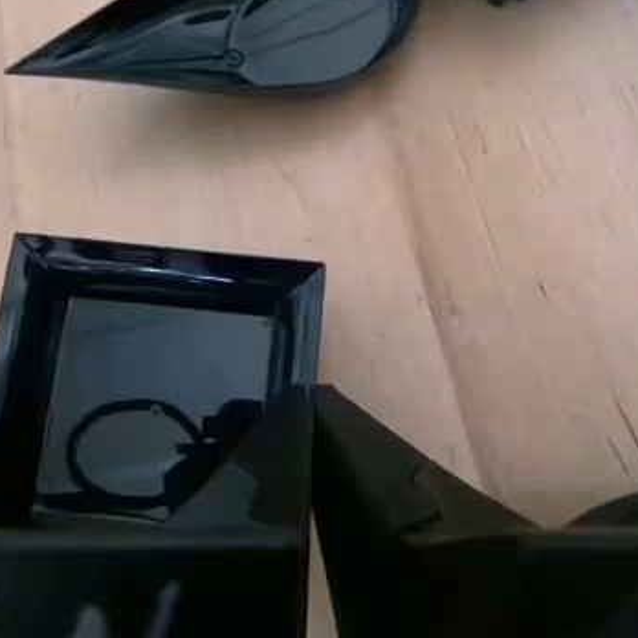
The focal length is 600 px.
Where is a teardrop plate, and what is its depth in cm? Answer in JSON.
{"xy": [253, 32], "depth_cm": 14.3}
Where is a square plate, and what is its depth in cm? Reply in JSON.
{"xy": [127, 391], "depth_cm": 12.9}
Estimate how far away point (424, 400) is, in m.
0.127
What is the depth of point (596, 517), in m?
0.113
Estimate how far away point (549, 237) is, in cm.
13.2
